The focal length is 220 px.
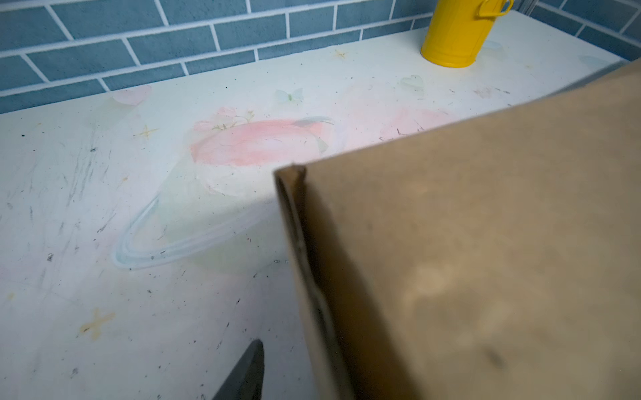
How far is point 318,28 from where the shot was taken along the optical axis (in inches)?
16.67

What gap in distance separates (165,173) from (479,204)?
29.4 cm

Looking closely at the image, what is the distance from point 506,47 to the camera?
0.419 meters

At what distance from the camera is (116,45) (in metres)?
0.336

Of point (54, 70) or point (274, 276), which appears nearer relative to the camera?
point (274, 276)

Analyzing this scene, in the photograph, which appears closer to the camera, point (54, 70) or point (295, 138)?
point (295, 138)

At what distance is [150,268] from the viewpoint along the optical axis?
19.9 centimetres

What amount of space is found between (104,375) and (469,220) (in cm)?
23.7

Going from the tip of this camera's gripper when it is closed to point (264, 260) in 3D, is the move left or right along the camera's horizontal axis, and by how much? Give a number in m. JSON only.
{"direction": "left", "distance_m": 0.042}

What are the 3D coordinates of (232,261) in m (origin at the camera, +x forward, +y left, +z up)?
(0.202, 0.071, -0.036)

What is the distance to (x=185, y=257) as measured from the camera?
20.4cm

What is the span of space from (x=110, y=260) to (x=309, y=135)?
24.1 centimetres

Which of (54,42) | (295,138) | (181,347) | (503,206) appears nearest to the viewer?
(503,206)

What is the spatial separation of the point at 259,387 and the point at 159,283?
0.507 feet

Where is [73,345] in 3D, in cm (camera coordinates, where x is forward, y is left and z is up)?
(16.9, 18.0, -8.9)

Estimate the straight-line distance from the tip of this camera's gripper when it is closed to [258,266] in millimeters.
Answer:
115

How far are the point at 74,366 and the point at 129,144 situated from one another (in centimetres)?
23.2

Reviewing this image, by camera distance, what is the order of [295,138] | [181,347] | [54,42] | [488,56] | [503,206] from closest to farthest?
[503,206] → [181,347] → [295,138] → [54,42] → [488,56]

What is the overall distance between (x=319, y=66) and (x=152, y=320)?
0.400 metres

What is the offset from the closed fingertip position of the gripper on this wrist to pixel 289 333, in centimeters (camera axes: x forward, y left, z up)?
(7.8, 1.6, -3.1)

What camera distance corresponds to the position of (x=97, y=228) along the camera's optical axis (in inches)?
8.69

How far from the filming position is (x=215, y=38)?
1.231ft

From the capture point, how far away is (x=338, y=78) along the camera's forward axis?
0.363m

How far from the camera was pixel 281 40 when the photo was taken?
41.3 cm

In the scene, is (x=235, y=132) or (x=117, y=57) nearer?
(x=235, y=132)

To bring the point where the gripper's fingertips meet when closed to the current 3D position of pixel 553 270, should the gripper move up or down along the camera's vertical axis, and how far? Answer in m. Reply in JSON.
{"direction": "up", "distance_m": 0.040}

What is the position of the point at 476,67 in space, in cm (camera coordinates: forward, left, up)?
(38.0, -27.9, 23.9)
